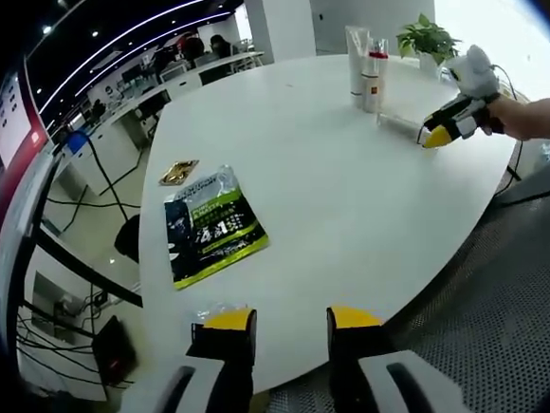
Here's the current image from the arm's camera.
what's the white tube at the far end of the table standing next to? a clear bottle with a red top
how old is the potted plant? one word Unknown
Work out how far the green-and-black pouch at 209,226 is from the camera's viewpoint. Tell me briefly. Estimated at 22 centimetres.
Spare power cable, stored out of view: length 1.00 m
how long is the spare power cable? 1.00 m
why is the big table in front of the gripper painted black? It isn't black, the tabletop is white.
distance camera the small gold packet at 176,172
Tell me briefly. It's 33 centimetres away.
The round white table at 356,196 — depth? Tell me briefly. It's about 21 centimetres away.
